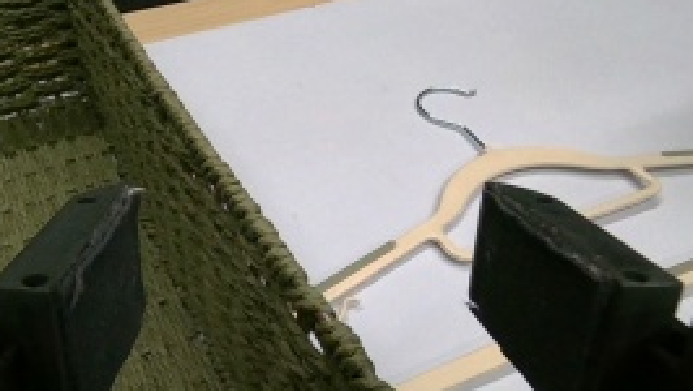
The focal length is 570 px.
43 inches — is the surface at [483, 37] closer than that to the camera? yes
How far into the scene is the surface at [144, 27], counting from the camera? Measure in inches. 19.4 inches
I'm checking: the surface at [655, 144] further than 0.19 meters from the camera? yes
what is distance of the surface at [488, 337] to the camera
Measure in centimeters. 28.3 centimeters
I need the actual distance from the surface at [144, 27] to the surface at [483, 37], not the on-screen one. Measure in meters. 0.297 meters
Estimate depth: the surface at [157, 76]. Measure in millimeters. 201 millimeters
